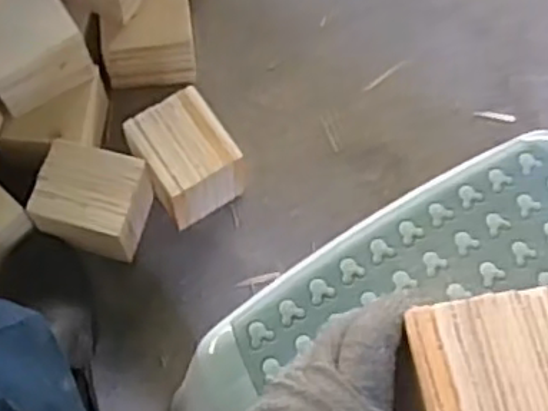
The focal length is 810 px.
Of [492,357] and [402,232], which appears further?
[402,232]

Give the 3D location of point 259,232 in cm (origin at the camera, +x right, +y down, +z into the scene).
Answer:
(-1.5, 2.8, 83.9)

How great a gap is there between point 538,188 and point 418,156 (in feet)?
1.076

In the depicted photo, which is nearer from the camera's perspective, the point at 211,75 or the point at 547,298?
the point at 547,298

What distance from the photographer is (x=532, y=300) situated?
421mm

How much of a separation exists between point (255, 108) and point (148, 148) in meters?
0.170

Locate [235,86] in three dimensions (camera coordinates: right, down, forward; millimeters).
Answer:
(-44, -134, 921)

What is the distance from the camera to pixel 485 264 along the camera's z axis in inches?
20.61

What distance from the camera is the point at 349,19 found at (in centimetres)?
93.8

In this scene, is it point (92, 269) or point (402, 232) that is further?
point (92, 269)

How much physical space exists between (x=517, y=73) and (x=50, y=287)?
0.557 m

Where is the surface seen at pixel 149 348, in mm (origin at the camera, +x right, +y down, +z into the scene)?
(-123, 142, 794)

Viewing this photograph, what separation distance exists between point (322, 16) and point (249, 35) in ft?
0.283

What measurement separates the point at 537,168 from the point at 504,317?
0.167 meters

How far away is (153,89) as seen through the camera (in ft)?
3.031

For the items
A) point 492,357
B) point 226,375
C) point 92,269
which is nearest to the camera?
point 492,357

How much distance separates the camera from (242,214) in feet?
2.779

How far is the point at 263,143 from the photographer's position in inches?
34.87

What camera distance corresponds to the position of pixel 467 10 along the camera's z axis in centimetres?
97.0

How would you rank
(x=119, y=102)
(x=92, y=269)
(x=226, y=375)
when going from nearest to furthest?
(x=226, y=375) < (x=92, y=269) < (x=119, y=102)

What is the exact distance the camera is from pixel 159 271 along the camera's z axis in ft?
2.697

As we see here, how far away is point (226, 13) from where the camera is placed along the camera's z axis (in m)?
0.967

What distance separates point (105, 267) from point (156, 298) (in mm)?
62
